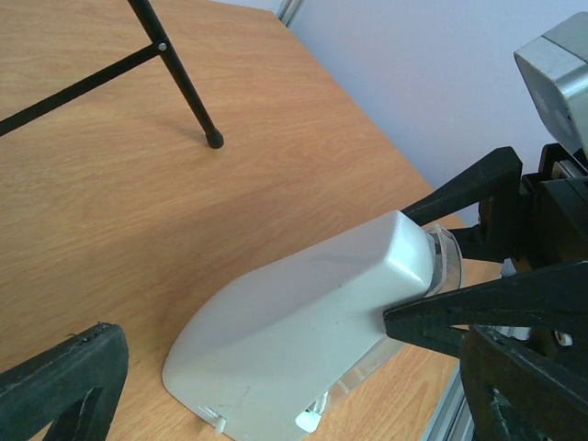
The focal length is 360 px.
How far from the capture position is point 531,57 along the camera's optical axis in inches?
4.91

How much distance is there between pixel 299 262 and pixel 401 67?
61.6 centimetres

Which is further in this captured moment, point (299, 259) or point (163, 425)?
point (163, 425)

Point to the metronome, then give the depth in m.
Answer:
(294,322), 0.177 m

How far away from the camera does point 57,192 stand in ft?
0.981

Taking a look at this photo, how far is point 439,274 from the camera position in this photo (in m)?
0.154

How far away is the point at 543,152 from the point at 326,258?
4.81 inches

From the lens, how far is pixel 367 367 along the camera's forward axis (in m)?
0.185

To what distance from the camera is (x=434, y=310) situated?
0.142m

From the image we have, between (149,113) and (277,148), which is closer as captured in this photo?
(149,113)

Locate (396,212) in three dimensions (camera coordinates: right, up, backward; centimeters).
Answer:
(4.9, 0.2, -16.8)

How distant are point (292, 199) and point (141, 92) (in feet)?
0.722

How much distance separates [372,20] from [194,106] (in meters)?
0.498

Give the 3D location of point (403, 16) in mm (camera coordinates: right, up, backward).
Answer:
(206, 368, -651)

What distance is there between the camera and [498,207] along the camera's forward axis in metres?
0.181

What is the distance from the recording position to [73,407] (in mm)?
80

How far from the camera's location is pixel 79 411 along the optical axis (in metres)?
0.080
